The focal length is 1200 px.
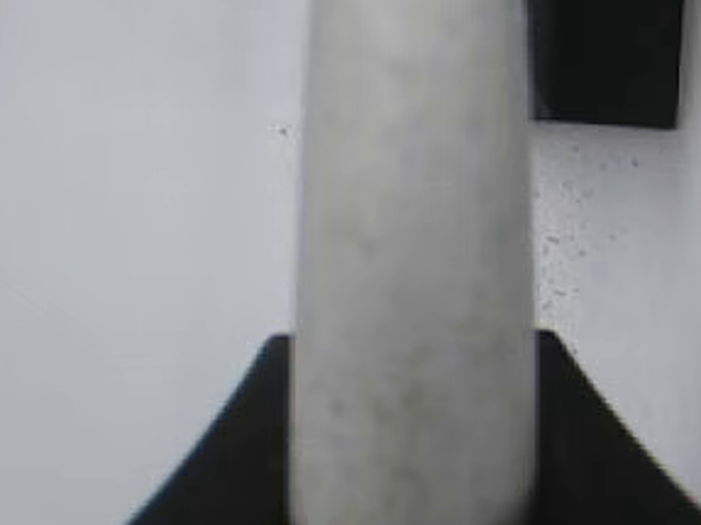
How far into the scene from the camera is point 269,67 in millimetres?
310

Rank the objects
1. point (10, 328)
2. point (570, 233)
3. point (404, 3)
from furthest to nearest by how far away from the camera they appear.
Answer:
point (10, 328)
point (570, 233)
point (404, 3)

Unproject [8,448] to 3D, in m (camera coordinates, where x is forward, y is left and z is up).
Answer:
(0.327, 0.089, -0.048)

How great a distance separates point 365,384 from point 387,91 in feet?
0.07

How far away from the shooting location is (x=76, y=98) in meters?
0.32

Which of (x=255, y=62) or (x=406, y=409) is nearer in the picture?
(x=406, y=409)

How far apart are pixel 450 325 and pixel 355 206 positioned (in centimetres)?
1.1

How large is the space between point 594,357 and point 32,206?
0.15 m

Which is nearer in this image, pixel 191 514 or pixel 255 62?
pixel 191 514

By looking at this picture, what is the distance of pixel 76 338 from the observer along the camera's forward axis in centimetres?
32.2

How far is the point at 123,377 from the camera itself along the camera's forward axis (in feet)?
1.05

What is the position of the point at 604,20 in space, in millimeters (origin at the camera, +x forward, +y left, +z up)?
(286, -62, 59)

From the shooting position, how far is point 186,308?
1.035 ft

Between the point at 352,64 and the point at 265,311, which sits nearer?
the point at 352,64

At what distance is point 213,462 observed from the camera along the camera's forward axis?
0.313 ft

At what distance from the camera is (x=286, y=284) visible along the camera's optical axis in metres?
0.31

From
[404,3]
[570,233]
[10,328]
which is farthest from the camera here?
[10,328]

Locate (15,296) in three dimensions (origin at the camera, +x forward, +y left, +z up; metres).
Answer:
(0.326, 0.088, -0.009)

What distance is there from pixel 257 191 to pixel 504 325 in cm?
22.5

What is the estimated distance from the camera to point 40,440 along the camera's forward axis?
1.065 feet

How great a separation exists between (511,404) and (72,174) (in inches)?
9.83

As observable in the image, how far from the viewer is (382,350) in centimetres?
8.8

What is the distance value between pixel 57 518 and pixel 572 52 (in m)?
0.18
